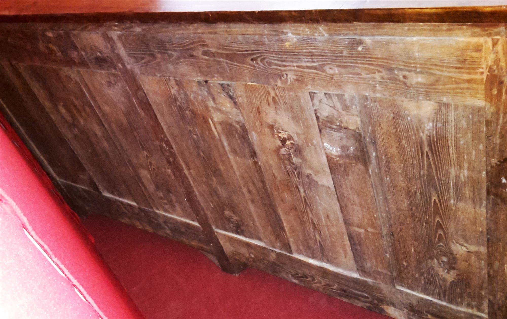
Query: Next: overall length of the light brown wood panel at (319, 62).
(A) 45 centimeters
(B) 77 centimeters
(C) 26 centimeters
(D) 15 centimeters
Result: B
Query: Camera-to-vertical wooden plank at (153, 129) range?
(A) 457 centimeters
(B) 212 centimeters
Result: B
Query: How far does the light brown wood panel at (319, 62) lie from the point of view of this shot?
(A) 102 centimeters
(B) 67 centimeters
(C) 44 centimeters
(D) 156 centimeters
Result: D
